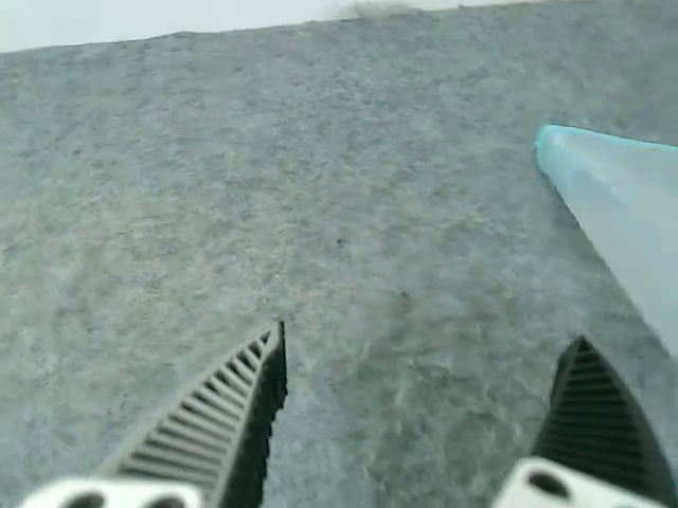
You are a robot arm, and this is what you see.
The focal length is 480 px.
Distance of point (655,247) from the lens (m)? 0.228 metres
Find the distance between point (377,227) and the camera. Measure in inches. 9.7 inches
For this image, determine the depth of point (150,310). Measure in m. 0.233 metres
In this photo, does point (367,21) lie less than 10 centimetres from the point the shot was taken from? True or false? false
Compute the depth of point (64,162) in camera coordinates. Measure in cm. 28.2 centimetres
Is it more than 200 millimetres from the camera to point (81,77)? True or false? true
